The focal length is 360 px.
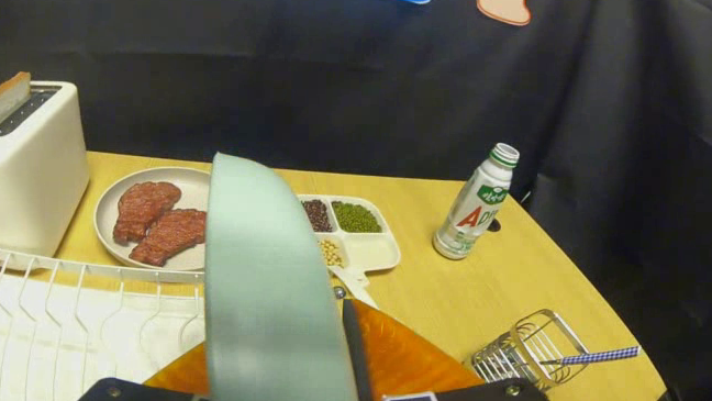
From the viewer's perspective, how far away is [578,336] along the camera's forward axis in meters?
0.40

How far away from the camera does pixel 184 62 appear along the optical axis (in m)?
0.51

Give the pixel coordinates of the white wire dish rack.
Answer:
(45,326)

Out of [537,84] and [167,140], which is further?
[537,84]

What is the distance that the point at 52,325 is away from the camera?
0.22 metres

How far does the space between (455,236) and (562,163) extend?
637mm

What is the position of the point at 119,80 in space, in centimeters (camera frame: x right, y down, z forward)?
(-39.7, -22.4, 47.8)

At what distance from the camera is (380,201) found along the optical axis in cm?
58.5

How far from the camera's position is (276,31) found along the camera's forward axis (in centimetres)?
54.4

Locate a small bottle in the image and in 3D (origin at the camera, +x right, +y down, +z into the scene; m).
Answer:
[477, 203], at (0.154, 0.007, 0.438)

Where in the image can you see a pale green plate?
[276, 326]

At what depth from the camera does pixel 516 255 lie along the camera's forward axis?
0.55m

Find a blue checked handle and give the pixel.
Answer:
(594, 356)

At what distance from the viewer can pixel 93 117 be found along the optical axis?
0.49 metres

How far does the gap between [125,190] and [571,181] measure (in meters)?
1.01

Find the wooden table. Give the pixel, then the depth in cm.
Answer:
(485, 282), 47.2 cm

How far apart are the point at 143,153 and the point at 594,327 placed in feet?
2.73

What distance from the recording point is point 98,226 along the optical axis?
12.55 inches

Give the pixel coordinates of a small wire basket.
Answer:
[526,351]

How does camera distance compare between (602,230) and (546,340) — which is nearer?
(546,340)

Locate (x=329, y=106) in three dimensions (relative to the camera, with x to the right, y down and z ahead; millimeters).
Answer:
(-51, -210, 677)

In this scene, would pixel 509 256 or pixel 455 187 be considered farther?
pixel 455 187

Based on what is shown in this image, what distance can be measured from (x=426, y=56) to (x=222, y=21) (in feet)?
1.38
